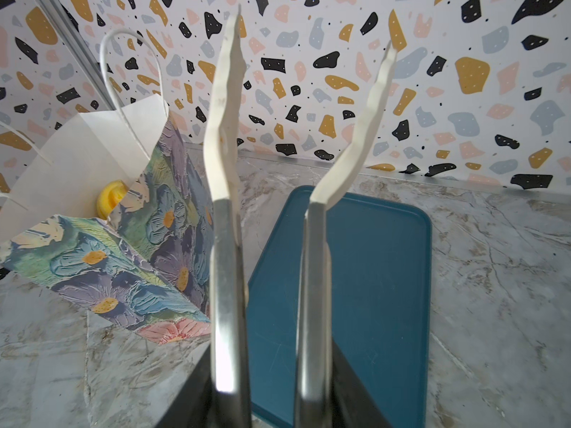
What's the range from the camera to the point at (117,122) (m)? Maybe 0.305 metres.
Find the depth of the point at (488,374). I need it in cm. Looks like 31.8 centimetres.
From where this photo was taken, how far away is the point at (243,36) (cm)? About 46.4 centimetres.
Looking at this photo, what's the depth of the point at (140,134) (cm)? It's 31.7 centimetres away.
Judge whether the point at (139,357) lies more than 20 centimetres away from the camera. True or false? true
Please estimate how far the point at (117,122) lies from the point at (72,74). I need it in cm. It comes to 50.5 centimetres.
